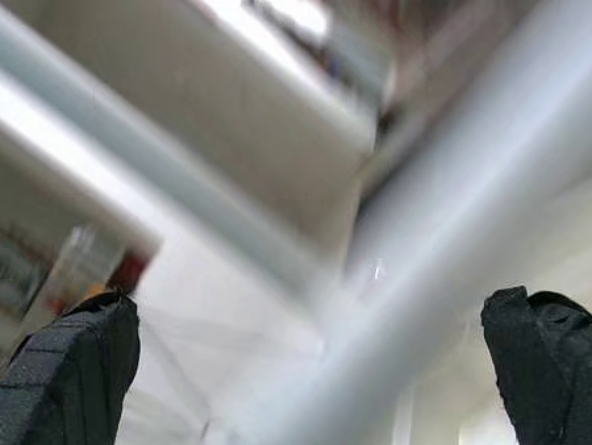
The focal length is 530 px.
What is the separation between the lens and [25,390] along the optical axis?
6.5 centimetres

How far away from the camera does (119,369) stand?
0.09 m

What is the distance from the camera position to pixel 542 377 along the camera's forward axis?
82mm

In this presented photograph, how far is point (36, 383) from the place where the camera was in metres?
0.07

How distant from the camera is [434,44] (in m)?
0.95

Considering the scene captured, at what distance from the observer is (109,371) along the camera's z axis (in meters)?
0.09

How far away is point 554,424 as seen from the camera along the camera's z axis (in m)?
0.08

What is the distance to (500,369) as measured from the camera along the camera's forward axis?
97mm

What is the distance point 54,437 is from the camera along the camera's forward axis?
0.06 metres
